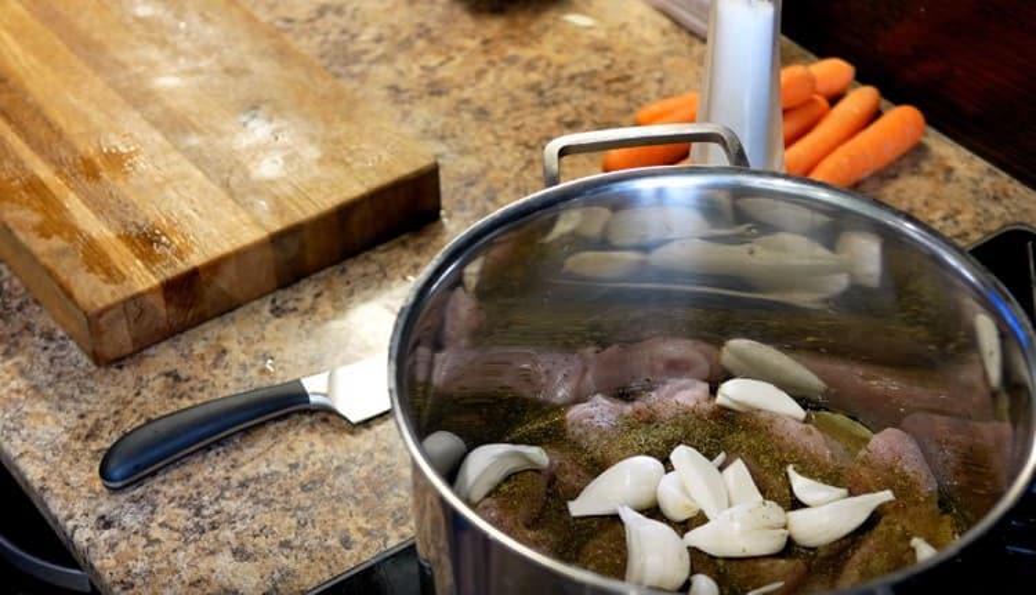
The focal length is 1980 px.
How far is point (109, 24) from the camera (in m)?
1.15
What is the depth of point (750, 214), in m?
0.85
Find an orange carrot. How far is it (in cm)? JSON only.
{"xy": [872, 147], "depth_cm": 108.7}
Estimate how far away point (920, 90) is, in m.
1.14
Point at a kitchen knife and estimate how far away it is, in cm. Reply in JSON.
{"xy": [241, 414], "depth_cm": 92.2}
